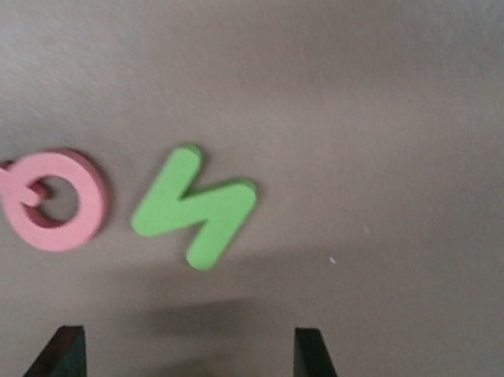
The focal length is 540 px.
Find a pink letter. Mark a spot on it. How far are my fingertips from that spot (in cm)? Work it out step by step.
Where the fingertips would meet: at (187, 371), depth ≈ 16.4 cm
Pink letter: at (14, 181), depth ≈ 17.0 cm
Ahead = object depth - fingertip depth = 17.0 - 16.4 = 0.6 cm
Right of the fingertips ≈ -5.5 cm
Down from the fingertips ≈ -5.8 cm
Total distance = √(ahead² + right² + down²) = √(0.6² + (-5.5)² + (-5.8)²) = 8.0 cm
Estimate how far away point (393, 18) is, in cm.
16.0
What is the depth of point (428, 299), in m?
0.179
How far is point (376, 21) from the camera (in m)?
0.160
